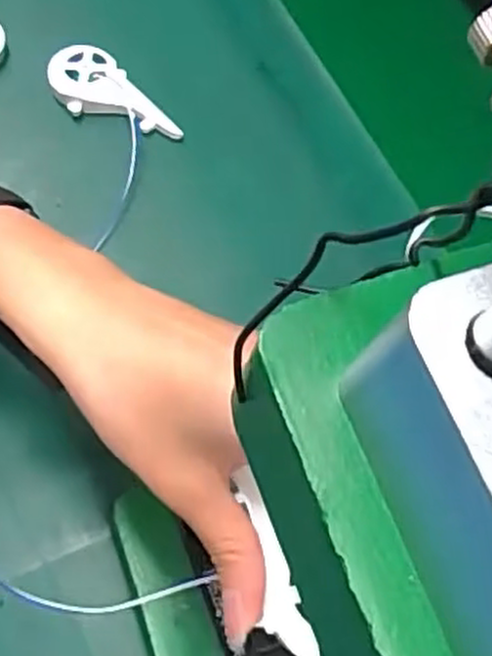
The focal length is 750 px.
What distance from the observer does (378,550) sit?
0.103m

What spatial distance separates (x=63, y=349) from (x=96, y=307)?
0.056ft

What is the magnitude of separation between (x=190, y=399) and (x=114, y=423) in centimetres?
2.6

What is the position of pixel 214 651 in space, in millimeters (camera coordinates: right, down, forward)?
(-15, 136, 333)

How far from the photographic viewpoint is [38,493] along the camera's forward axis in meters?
0.385

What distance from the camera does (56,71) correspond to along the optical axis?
461 mm

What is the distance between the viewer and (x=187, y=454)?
0.770ft

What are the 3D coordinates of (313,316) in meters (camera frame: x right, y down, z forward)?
(0.010, -0.002, 0.112)

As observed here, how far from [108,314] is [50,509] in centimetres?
18.1

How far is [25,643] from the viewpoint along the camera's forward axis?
0.362 meters

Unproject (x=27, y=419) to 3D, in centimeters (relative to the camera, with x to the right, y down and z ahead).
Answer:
(-11.7, 4.8, 39.6)

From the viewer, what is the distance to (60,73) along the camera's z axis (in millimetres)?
462

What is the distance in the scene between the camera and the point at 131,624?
1.213ft

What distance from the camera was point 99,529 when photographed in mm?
381

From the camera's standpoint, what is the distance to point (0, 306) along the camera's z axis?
0.803 feet
